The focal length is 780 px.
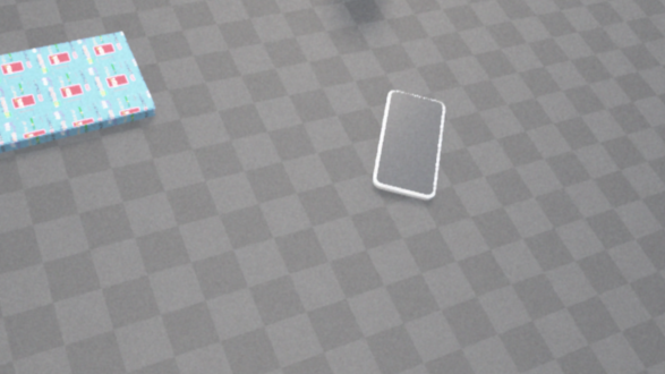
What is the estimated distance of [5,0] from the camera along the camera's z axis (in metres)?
0.942

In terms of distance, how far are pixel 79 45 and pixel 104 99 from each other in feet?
0.279

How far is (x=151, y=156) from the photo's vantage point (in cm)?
85.3

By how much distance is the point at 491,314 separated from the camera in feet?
2.683

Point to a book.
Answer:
[56,92]

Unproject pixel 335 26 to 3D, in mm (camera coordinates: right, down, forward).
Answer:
(4, -209, 1016)

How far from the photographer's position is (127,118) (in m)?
0.868

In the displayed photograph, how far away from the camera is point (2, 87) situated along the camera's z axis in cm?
85.3

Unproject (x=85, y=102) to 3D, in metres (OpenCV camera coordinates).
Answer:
(-0.270, -0.093, 0.861)

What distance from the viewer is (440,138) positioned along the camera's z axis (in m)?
0.929

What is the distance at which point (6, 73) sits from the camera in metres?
0.865

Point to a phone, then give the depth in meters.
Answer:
(409, 145), 0.915 meters

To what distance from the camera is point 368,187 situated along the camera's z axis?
2.890 feet
